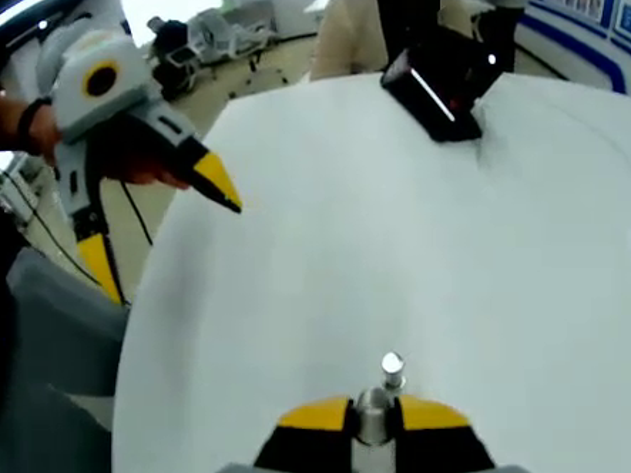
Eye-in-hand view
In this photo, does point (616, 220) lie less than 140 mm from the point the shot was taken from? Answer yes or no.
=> No.
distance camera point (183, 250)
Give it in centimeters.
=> 32.8 cm.
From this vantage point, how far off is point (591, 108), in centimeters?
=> 35.5 cm.
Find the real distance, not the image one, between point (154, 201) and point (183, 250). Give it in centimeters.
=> 180.3 cm.
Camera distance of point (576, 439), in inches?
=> 4.5 in.
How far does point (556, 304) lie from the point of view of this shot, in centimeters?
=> 18.6 cm.
